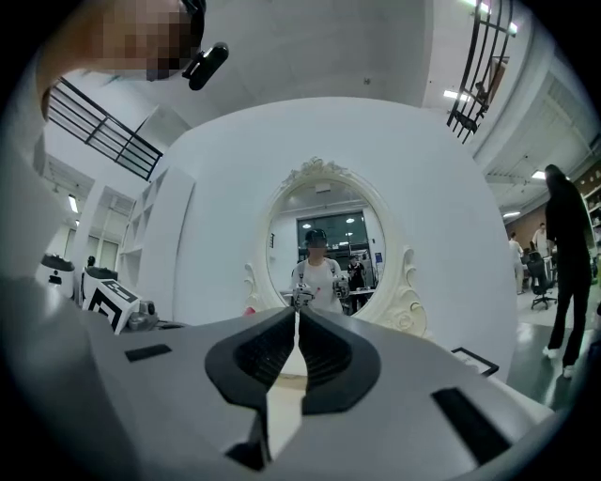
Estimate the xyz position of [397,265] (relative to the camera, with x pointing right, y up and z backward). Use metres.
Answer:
(0.307, -0.089, -0.397)

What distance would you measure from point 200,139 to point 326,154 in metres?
1.755

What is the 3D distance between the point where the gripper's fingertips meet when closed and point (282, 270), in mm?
464

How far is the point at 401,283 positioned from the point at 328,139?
737 millimetres

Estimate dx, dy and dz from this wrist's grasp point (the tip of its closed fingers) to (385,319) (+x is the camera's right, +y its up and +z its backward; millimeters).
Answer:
(270, -205, -262)

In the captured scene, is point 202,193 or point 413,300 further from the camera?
point 202,193

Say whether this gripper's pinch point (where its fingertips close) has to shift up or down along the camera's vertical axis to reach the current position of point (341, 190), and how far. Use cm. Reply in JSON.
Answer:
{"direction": "up", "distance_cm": 25.5}

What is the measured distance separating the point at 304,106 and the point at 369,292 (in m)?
1.262

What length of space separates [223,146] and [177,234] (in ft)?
2.723

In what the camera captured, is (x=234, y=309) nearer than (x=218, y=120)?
Yes

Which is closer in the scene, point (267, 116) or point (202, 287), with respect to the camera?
point (202, 287)

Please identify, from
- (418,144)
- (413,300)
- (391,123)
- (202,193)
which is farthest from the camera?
(202,193)

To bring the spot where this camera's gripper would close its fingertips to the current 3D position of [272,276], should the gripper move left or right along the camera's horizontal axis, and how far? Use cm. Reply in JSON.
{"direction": "left", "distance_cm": 10.9}

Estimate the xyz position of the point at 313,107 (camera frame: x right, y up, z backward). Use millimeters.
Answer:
(85, 941, -809)

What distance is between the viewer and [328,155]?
620 mm

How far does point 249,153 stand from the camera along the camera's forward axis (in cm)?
83.9

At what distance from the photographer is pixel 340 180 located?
0.562 metres

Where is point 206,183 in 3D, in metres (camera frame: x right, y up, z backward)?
(-0.722, 0.410, -0.918)

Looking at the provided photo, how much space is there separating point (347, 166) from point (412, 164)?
0.983ft

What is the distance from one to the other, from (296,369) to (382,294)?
0.364 meters

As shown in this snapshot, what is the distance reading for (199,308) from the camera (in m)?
0.626

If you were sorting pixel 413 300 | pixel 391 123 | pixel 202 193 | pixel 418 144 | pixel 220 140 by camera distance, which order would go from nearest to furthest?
pixel 413 300 → pixel 418 144 → pixel 391 123 → pixel 202 193 → pixel 220 140

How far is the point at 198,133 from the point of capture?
146.1cm

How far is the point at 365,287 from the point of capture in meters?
0.451

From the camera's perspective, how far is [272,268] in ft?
1.861

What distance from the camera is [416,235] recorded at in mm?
420

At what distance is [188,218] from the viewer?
869 millimetres
